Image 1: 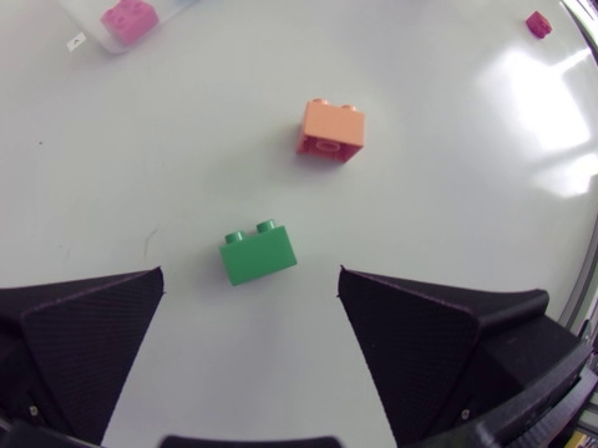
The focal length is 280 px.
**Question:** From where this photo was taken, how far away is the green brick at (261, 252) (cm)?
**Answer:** About 12.5 centimeters.

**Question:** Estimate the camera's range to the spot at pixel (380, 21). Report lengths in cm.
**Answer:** About 17.8 centimeters.

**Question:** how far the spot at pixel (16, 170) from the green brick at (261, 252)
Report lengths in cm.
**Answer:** About 20.4 centimeters.

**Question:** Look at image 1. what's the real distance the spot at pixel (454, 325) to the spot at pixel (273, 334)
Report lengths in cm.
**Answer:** About 12.1 centimeters.

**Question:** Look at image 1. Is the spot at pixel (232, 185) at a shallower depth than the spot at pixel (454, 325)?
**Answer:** No.

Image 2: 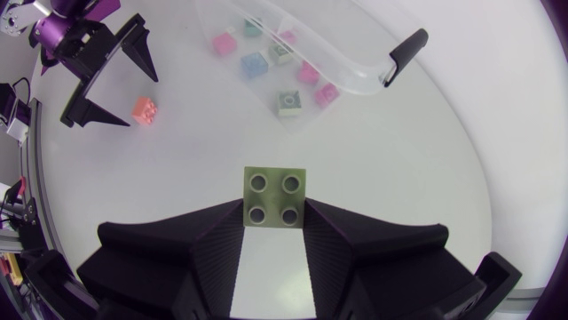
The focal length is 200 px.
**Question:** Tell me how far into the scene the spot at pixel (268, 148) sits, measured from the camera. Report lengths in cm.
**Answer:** About 27.1 centimeters.

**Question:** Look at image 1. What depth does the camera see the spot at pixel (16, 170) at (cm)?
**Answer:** About 13.2 centimeters.

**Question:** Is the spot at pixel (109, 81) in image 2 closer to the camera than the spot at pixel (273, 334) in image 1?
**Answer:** No.

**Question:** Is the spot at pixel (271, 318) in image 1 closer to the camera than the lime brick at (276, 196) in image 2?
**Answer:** No.

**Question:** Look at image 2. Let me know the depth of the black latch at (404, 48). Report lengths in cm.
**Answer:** About 11.9 centimeters.

